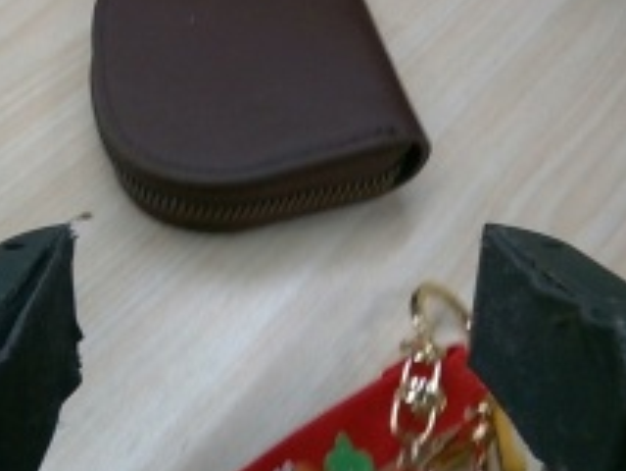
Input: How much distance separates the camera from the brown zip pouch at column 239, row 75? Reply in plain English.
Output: Looking through the camera, the brown zip pouch at column 239, row 75 is about 180 mm away.
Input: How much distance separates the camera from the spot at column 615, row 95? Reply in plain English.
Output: Looking through the camera, the spot at column 615, row 95 is about 224 mm away.
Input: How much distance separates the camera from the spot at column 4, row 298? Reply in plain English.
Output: Looking through the camera, the spot at column 4, row 298 is about 70 mm away.
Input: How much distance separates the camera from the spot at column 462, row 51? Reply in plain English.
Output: Looking through the camera, the spot at column 462, row 51 is about 232 mm away.
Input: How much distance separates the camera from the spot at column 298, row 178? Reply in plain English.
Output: Looking through the camera, the spot at column 298, row 178 is about 163 mm away.
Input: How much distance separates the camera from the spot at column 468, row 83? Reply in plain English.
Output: Looking through the camera, the spot at column 468, row 83 is about 222 mm away.
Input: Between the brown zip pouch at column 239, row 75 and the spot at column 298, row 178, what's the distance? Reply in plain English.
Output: The direct distance between the brown zip pouch at column 239, row 75 and the spot at column 298, row 178 works out to 39 mm.
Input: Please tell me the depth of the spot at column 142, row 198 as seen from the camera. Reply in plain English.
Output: Measured from the camera, the spot at column 142, row 198 is 169 mm away.
